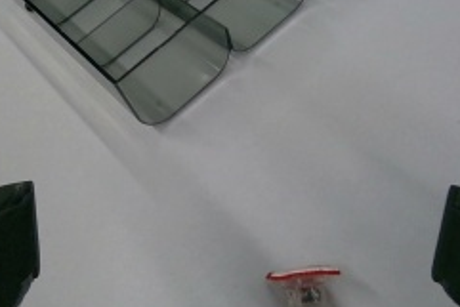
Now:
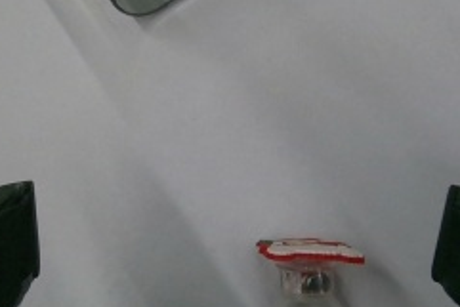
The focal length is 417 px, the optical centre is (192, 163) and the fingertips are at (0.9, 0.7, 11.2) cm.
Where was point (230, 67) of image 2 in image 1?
[228, 151]
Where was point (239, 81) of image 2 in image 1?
[237, 159]
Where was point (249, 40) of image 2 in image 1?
[239, 130]
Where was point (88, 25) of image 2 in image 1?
[120, 136]
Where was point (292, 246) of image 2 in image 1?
[291, 270]
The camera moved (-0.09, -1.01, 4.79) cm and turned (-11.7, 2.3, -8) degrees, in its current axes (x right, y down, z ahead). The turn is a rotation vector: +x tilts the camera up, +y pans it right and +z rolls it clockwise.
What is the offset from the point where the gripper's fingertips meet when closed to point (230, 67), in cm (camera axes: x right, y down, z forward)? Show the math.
In image 1: (228, 151)
Lens distortion: small
With the camera's turn undone = (228, 151) rotated by (11.7, -2.3, 8) degrees = (219, 69)
Parallax in x = 219 - 230 = -11 px
Pixels from centre = 219 - 192 = 27 px
Depth = (focal length × move right - pixels from centre × move ahead) / parallax = (417 × (-0.09) - 27 × 4.79) / (-11) = (-37.53 - 129.33) / (-11) = -166.86 / (-11) = 15.2 cm
Right of the camera = (x - centre x) × depth / focal length = (230 - 192) × 15.2 / 417 = 1.4 cm
Down from the camera = (y - centre y) × depth / focal length = (67 - 163) × 15.2 / 417 = -3.5 cm
From the fingertips = (right, down, depth) - fingertips = (1.4, -3.5, 15.2) - (0.9, 0.7, 11.2) = (0.5, -4.2, 4.0) cm
Between the fingers? no
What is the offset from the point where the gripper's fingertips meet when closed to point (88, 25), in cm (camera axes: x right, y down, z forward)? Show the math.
In image 1: (120, 136)
Lens distortion: small
With the camera's turn undone = (120, 136) rotated by (11.7, -2.3, 8) degrees = (110, 36)
Parallax in x = 110 - 88 = 22 px
Pixels from centre = 110 - 192 = -82 px
Depth = (focal length × move right - pixels from centre × move ahead) / parallax = (417 × (-0.09) - (-82) × 4.79) / 22 = (-37.53 - (-392.78)) / 22 = 355.25 / 22 = 16.1 cm
Right of the camera = (x - centre x) × depth / focal length = (88 - 192) × 16.1 / 417 = -4.0 cm
Down from the camera = (y - centre y) × depth / focal length = (25 - 163) × 16.1 / 417 = -5.3 cm
From the fingertips = (right, down, depth) - fingertips = (-4.0, -5.3, 16.1) - (0.9, 0.7, 11.2) = (-4.9, -6.0, 4.9) cm
Between the fingers? no
